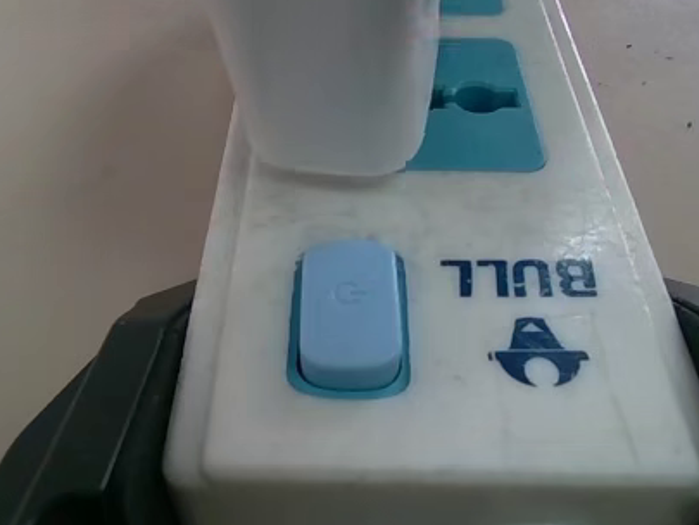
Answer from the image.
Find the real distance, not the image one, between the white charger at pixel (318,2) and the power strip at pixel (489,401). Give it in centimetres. 4.4 centimetres
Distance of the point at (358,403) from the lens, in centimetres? 7.3 centimetres
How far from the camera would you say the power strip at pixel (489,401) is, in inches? 2.8 inches
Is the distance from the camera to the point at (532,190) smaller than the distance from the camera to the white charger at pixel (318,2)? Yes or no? no
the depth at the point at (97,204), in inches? 5.3 inches
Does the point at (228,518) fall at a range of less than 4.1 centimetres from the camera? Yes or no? no
